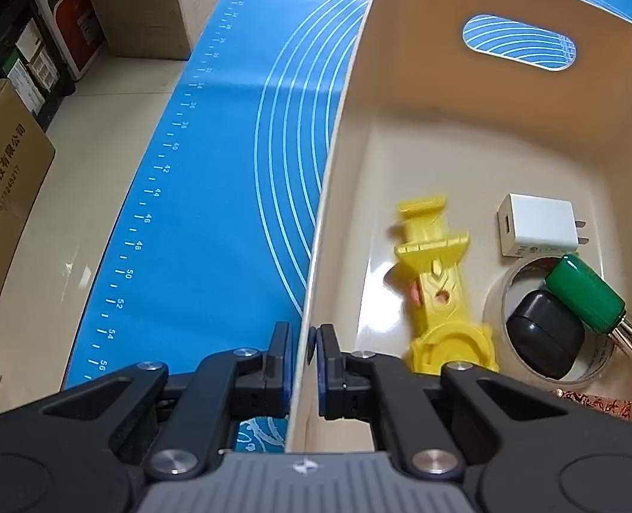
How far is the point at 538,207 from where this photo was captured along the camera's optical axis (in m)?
0.246

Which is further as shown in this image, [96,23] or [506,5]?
[96,23]

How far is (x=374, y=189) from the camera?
275 millimetres

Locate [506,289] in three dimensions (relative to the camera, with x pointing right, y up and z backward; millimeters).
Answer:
(103, -19, -225)

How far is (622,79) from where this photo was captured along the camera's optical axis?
0.226 metres

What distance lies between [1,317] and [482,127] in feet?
2.741

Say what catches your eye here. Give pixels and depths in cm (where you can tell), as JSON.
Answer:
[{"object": "blue mat", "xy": [247, 107], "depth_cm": 30.8}, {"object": "white charger", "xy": [538, 225], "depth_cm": 24.0}, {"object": "green cylinder", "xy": [585, 294], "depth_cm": 21.3}, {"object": "beige bin", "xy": [354, 89]}, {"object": "yellow toy", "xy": [437, 279], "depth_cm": 22.8}, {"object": "tape roll", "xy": [502, 303], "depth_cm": 22.1}]

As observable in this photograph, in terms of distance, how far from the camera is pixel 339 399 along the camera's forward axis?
10.2 cm

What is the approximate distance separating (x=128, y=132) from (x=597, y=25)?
874mm

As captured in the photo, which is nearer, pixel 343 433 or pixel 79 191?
pixel 343 433

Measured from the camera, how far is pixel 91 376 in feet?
0.747

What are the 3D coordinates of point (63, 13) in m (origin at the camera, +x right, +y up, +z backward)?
(-0.572, 0.540, -0.774)

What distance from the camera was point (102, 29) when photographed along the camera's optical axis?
0.879 meters

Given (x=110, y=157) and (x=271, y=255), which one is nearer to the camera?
(x=271, y=255)

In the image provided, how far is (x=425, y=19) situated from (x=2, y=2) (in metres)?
0.887

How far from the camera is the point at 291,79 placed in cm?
32.0

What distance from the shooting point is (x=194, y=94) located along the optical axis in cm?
31.4

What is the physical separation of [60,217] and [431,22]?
0.785 meters
